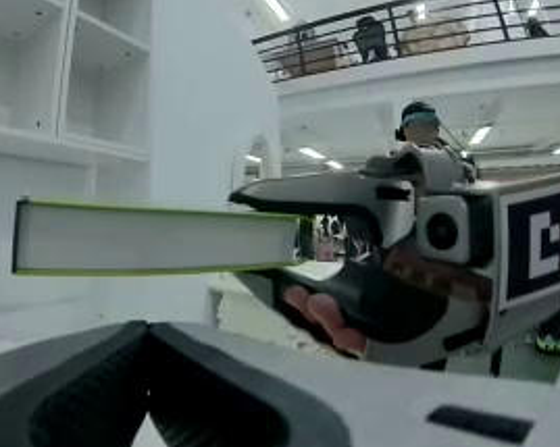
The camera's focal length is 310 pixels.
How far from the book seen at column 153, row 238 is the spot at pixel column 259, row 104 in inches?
81.9 in
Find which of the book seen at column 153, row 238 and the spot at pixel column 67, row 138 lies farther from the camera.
the spot at pixel column 67, row 138
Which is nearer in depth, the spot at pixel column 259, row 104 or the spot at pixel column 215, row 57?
the spot at pixel column 215, row 57
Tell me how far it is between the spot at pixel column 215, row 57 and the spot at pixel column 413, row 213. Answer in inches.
64.1 in
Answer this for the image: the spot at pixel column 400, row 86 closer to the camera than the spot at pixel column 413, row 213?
no
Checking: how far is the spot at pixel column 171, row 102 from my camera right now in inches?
45.8 in
